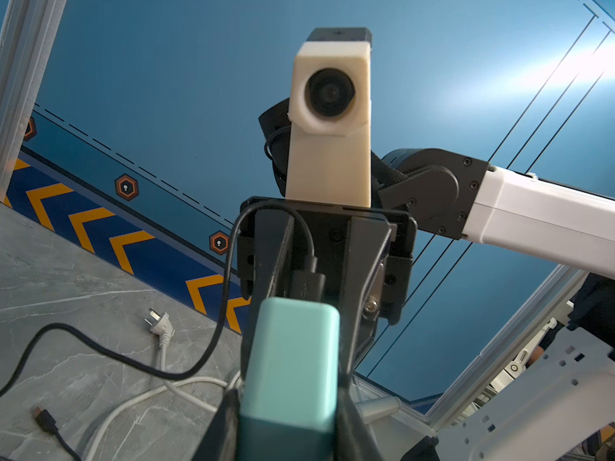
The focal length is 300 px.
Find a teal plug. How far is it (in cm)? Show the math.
Location: (292, 368)
Edges: (244, 388), (336, 396)
Size in pixels = √((336 − 244)² + (396 − 388)²) = 92 px
True size ≈ 2.7 cm
Depth = focal length × true size ÷ size in pixels = 300 × 2.7 ÷ 92 = 8.8 cm
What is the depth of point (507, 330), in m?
0.638
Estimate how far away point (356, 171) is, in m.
0.163
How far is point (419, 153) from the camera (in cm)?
22.7
